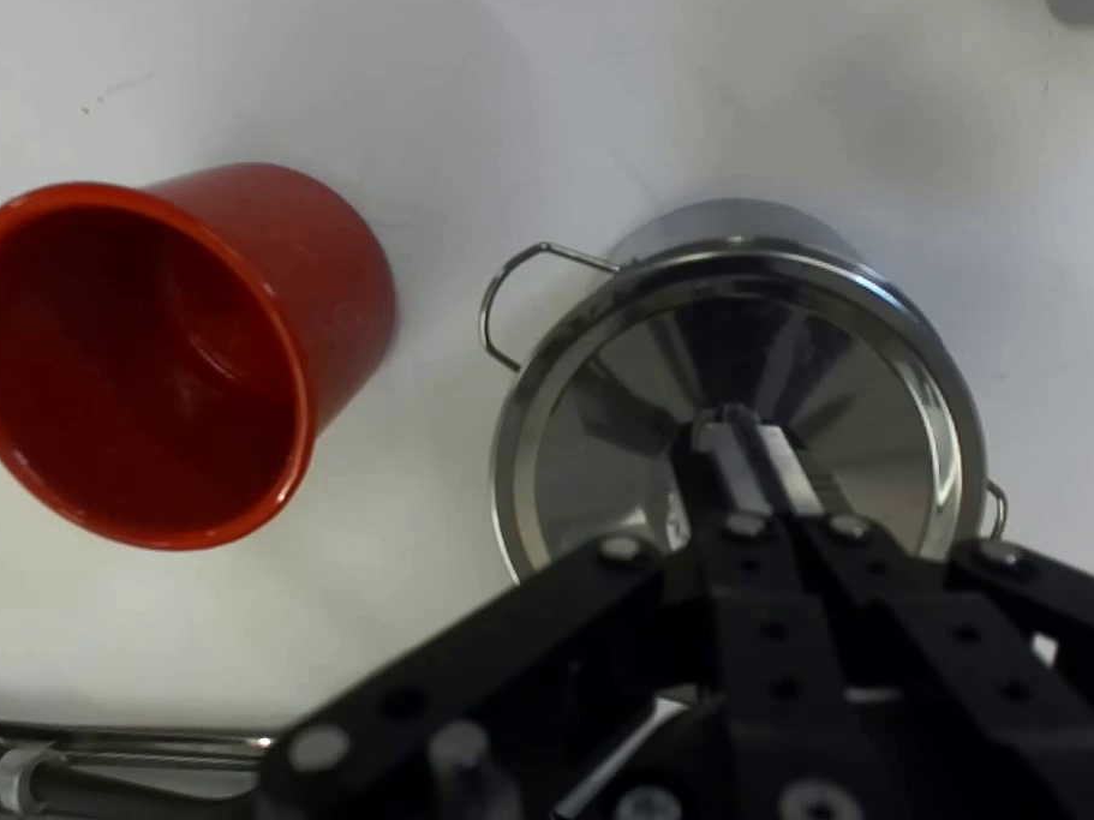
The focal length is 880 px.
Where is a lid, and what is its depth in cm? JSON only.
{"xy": [872, 436], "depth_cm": 18.1}
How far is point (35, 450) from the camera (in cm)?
22.2
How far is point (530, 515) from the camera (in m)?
0.191
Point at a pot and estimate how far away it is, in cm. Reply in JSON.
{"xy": [733, 217], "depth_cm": 24.4}
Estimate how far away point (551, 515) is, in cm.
19.2
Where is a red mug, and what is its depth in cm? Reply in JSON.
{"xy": [159, 364], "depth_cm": 27.3}
